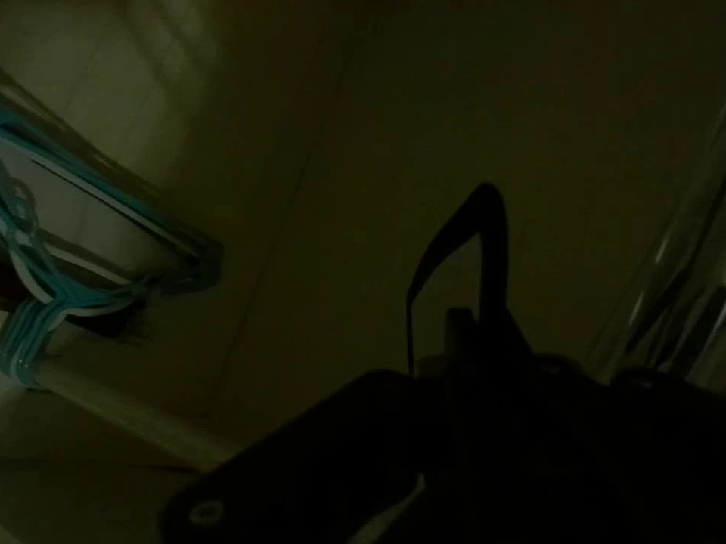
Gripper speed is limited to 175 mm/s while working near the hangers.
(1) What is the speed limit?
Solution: 175 mm/s
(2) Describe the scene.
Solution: Several teal and white hangers hang together on a pale rail at the left, in front of a plain wall or panel. A black silhouette with a narrow loop rising from it fills the lower middle and right. Something shiny and clear, like plastic, is at the right edge.
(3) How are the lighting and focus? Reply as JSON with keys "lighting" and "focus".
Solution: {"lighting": "very dim", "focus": "somewhat soft"}
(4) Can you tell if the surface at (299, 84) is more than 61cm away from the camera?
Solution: yes
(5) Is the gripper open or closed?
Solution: Can't tell, too dark
